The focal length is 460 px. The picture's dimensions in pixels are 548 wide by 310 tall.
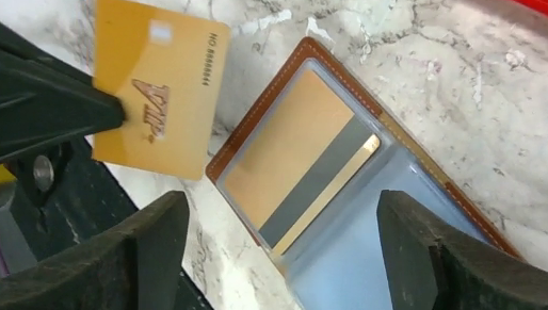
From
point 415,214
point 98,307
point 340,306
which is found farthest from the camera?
point 340,306

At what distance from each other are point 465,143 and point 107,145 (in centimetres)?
16.4

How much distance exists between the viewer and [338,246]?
8.75 inches

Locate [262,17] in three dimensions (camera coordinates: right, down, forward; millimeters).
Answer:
(-6, -77, 257)

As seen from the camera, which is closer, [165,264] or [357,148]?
[165,264]

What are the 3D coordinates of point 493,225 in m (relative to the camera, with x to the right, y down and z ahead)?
(0.092, 0.029, 0.187)

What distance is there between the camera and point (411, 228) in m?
0.110

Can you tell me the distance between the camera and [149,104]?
0.690ft

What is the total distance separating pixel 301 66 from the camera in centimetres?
23.4

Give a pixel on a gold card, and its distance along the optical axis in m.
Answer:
(158, 86), 0.205 m

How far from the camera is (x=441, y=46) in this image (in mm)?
197

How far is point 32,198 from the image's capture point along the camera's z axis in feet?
1.361

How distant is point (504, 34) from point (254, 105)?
130 mm

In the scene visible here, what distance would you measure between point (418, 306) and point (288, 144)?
0.463 feet

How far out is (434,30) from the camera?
19.8 cm

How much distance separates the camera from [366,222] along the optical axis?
0.699 feet

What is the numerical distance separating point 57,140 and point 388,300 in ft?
0.543

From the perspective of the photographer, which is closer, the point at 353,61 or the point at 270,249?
the point at 353,61
